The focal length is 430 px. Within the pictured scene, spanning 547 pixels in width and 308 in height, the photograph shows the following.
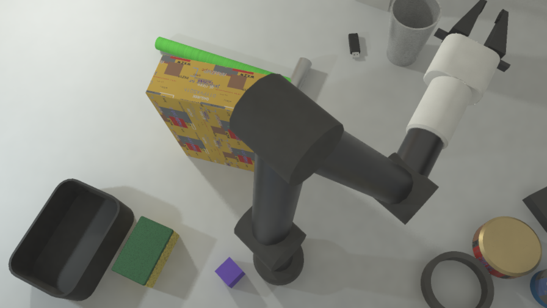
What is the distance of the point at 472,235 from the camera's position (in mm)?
647

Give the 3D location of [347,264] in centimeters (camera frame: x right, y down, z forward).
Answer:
(11.1, 16.6, 64.4)

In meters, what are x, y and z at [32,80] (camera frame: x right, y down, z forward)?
(-0.462, -0.140, 0.824)

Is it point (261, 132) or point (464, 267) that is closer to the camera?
point (261, 132)

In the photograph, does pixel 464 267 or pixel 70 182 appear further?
pixel 70 182

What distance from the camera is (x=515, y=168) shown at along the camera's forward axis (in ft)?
2.243

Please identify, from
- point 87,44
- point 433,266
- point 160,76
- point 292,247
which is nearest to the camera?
point 292,247

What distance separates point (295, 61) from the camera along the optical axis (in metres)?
0.796

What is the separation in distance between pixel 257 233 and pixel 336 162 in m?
0.150

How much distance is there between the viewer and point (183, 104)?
0.549 metres

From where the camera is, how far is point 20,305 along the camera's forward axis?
656 millimetres

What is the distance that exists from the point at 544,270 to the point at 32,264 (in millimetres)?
758

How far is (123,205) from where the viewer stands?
66.8 cm

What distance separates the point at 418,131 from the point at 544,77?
405 mm

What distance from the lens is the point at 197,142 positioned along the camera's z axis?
0.659 m

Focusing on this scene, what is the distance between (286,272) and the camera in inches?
24.08

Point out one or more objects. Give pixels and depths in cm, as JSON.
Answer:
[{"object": "block", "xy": [229, 272], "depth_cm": 62.3}, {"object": "can", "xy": [507, 247], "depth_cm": 60.3}, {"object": "plug", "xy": [354, 45], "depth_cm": 78.8}]

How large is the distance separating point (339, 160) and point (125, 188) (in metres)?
0.489
